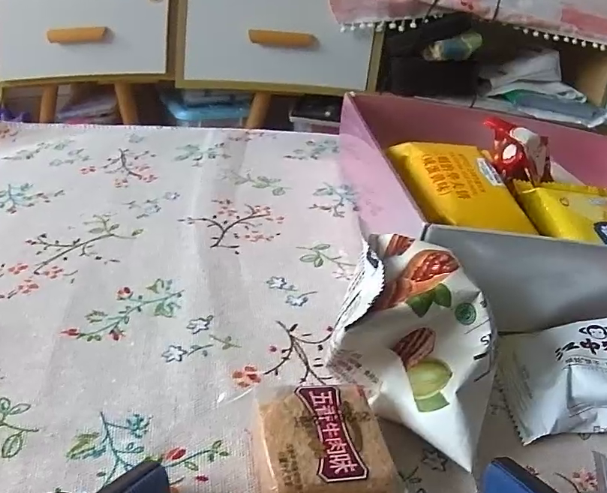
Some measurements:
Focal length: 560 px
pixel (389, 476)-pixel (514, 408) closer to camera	pixel (389, 476)
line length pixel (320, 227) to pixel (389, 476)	17.7 centimeters
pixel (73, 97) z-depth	113.2 centimeters
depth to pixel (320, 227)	30.0 centimeters
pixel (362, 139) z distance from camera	30.1 centimeters
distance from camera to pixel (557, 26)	105.0 centimeters
